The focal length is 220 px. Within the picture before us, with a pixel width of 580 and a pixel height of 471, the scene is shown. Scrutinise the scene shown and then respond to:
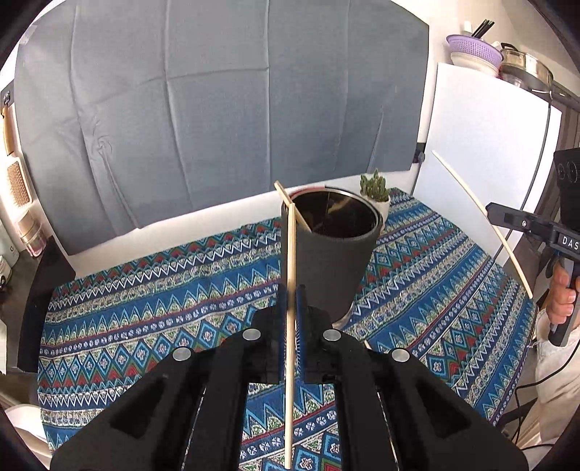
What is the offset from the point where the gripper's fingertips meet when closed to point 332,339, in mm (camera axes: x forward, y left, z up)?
(-55, -16, -3)

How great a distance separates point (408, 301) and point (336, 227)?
7.16 inches

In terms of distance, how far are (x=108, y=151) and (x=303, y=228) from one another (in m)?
0.416

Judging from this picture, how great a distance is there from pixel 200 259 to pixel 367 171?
563 mm

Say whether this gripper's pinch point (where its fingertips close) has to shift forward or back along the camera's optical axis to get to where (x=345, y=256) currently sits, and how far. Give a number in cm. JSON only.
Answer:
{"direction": "forward", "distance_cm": 6.9}

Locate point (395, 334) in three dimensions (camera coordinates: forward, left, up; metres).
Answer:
(0.275, -0.153, -0.142)

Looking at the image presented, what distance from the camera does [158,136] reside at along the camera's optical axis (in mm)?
349

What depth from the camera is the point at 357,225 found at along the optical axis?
0.870ft

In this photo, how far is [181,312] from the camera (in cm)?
29.6

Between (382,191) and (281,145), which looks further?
(281,145)

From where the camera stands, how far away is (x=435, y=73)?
20.91 inches

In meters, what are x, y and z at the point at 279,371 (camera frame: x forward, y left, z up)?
(0.066, 0.003, -0.046)

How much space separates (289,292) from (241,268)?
0.861 ft

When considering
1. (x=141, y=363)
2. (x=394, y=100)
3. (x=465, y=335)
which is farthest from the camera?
(x=394, y=100)

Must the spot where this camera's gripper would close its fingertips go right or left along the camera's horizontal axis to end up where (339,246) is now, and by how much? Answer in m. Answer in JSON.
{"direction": "right", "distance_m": 0.044}

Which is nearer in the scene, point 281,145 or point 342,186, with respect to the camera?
point 281,145

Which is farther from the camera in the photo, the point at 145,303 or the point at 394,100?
the point at 394,100

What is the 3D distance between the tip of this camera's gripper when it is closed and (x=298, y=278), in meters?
0.104

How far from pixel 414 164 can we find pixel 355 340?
90.5 centimetres

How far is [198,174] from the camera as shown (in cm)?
44.1

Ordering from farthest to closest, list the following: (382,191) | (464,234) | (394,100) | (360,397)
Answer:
(394,100) > (464,234) > (382,191) > (360,397)

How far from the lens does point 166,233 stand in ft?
1.578

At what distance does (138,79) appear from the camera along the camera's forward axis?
0.853 ft

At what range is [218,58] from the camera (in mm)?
309

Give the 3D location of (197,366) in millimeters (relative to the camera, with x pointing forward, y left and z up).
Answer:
(64, 32, -45)

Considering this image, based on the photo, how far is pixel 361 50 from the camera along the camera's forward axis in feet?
1.322

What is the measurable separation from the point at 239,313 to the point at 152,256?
222mm
